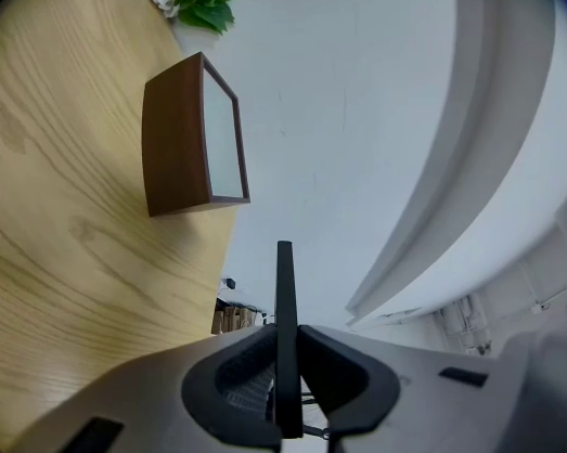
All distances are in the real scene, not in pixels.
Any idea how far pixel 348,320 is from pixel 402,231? distance from pixel 348,320 to pixel 402,231 is roughly 74.0 inches
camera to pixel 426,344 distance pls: The z-distance from the camera to pixel 426,344 is 69.9 inches.
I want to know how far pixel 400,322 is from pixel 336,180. The estimated distance from pixel 336,180 to pixel 400,322 is 117.0 inches.
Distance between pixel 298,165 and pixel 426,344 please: A string stretched from pixel 298,165 to pixel 426,344 would measure 134.8 inches.
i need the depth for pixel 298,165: In camera coordinates, pixel 298,165 has a depth of 17.9 inches.
